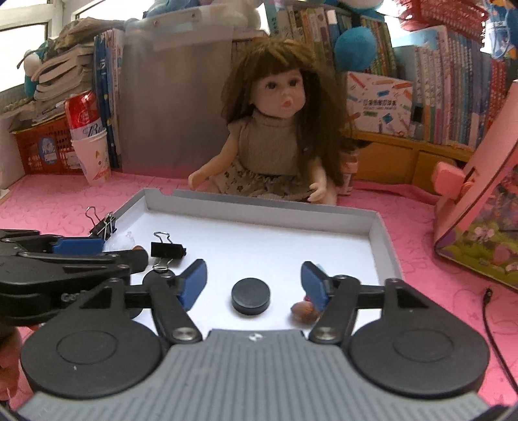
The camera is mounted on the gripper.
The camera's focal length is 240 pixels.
How far into the scene is the doll @ column 283, row 111, counting from the camera? Report lengths in cm. Return JSON.

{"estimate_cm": 28.0}

Could you work out the distance between the white tray @ column 245, row 237 and the doll @ column 283, row 111? Report lengths in cm. Return JSON.

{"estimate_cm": 15.8}

Determine the physical width of the round black puck @ column 251, row 293. Report lengths in cm. Return JSON.

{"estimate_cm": 3.2}

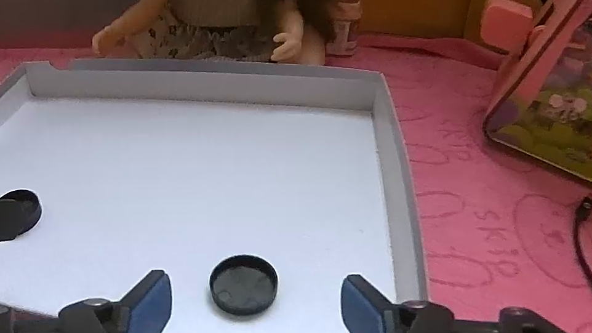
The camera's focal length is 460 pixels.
How far into the scene is the black lid, counting from the camera? Report lengths in cm. Return JSON.

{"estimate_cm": 22.5}

Determine the physical width of the black lid. Report lengths in cm. Return JSON.

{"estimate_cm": 3.4}

